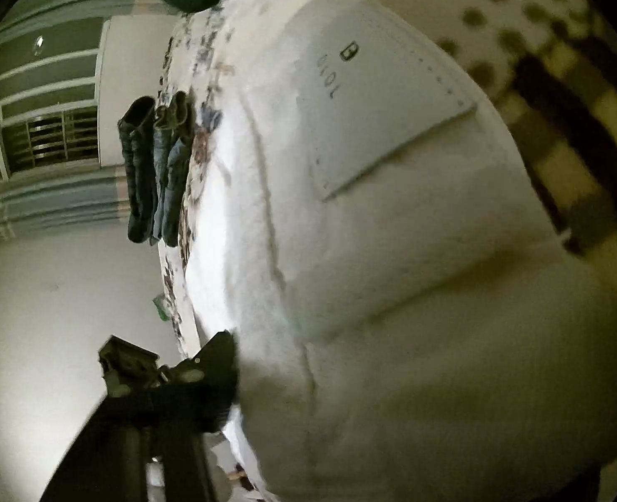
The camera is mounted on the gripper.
How much extra depth does the spot at pixel 296,240 have over the spot at pixel 349,163 in inches? Answer in JSON.

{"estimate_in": 0.9}

Is the pants located at 391,269 more in the foreground than the spot at pixel 266,148? Answer in JSON.

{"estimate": true}

What's the distance to the spot at pixel 363,361 from the camera position in inches? Answer in JSON.

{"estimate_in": 3.3}

